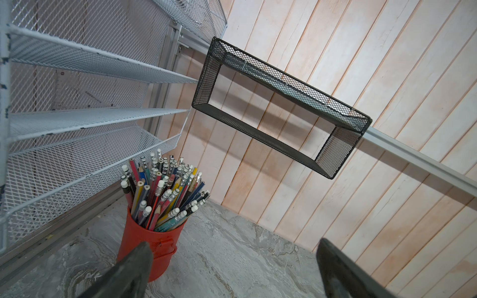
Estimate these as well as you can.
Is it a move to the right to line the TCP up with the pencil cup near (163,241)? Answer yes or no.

No

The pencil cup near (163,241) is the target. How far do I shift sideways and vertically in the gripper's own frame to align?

Left by 10.4 cm, down by 13.2 cm

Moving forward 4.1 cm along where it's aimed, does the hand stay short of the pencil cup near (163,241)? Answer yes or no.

Yes

